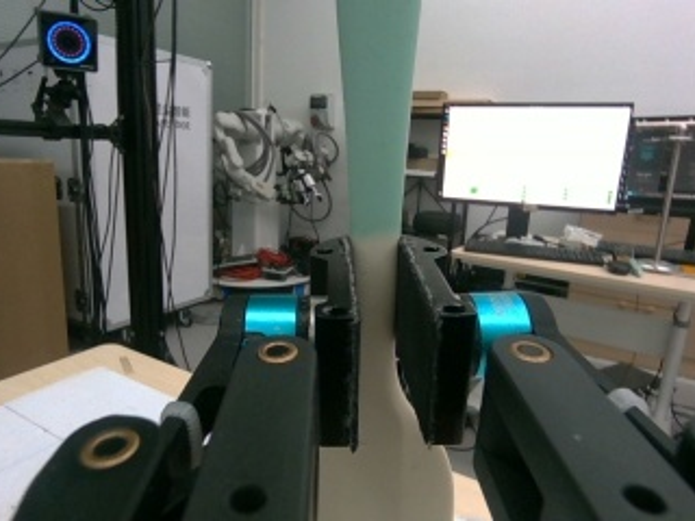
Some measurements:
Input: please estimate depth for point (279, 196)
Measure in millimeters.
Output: 2996 millimeters.
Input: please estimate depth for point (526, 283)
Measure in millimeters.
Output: 2182 millimeters.
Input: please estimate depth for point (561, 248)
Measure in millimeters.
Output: 1643 millimeters.
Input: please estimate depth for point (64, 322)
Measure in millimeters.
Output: 1894 millimeters.
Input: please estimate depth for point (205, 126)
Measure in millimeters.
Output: 2475 millimeters.
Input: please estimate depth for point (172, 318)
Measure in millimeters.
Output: 2490 millimeters.
